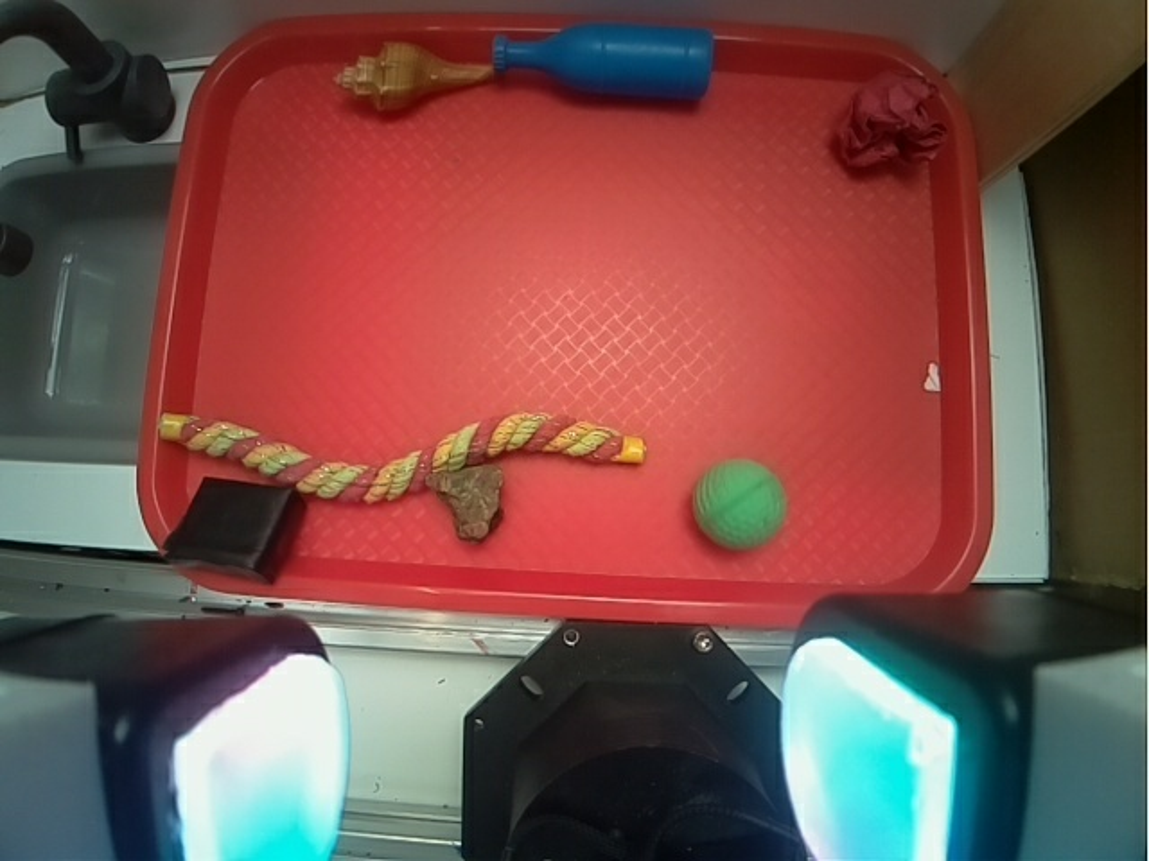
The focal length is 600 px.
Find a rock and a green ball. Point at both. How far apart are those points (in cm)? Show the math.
Rock: at (471, 504), depth ~ 26.6 cm
Green ball: at (740, 504), depth ~ 25.9 cm
Difference across the image ~ 11.9 cm
Depth difference = 26.6 - 25.9 = 0.7 cm
Straight-line distance = sqrt(difference across the image**2 + depth difference**2) = sqrt(11.9**2 + 0.7**2) = 11.9 cm
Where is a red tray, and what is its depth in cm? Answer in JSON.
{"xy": [541, 269], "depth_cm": 30.1}
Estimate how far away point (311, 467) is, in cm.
28.5
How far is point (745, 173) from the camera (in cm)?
30.0
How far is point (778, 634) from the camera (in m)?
0.272
